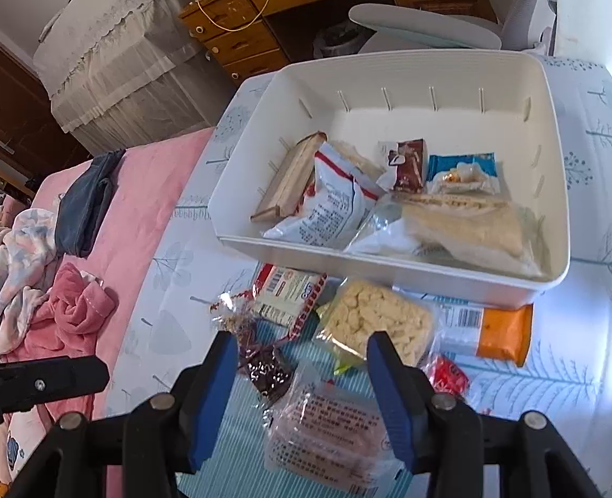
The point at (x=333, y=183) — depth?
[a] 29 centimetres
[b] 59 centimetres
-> a
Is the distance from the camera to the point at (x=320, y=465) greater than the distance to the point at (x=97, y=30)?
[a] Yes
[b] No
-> b
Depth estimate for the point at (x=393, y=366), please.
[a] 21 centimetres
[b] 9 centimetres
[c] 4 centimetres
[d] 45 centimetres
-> b
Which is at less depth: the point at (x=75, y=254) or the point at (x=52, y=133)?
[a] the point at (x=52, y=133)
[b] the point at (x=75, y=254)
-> b
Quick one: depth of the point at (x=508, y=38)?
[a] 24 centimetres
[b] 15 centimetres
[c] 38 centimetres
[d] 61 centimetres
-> c
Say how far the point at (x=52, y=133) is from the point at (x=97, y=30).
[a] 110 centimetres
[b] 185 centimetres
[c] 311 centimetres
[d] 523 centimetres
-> b
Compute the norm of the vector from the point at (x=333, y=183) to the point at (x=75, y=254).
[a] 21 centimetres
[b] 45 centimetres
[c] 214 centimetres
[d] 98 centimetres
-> d
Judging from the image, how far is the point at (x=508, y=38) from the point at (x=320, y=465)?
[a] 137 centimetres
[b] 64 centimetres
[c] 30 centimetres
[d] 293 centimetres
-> b
